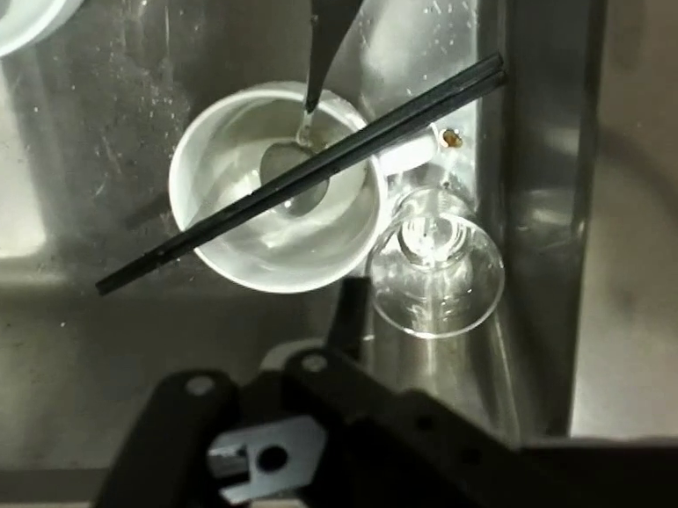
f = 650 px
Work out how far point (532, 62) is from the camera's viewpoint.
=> Roughly 0.296 meters.
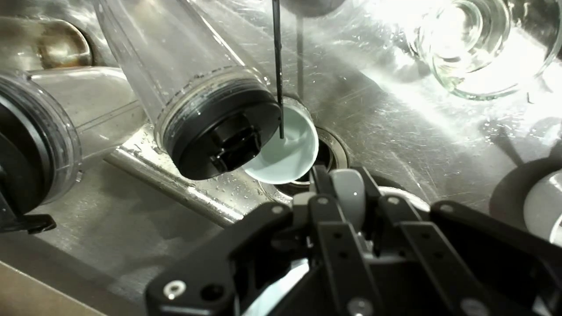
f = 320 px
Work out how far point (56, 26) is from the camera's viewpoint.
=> Roughly 0.355 meters.
